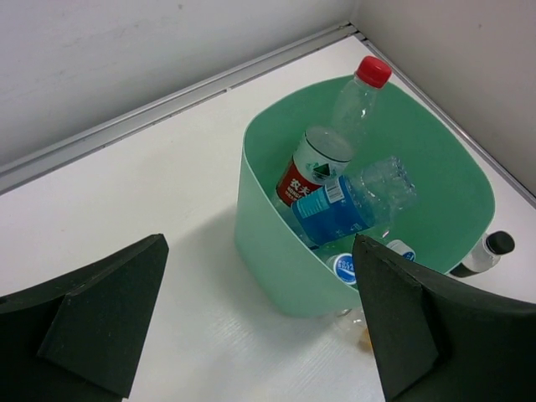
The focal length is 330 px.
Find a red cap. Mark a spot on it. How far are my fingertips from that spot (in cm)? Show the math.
Where the fingertips would meet: pixel (256, 242), depth ≈ 14.9 cm
Red cap: pixel (373, 71), depth ≈ 30.7 cm
Ahead = object depth - fingertip depth = 30.7 - 14.9 = 15.8 cm
Right of the fingertips ≈ 10.3 cm
Down from the fingertips ≈ -14.1 cm
Total distance = √(ahead² + right² + down²) = √(15.8² + 10.3² + (-14.1)²) = 23.5 cm
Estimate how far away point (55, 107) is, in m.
0.510
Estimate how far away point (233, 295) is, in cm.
48.0
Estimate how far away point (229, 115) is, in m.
0.619
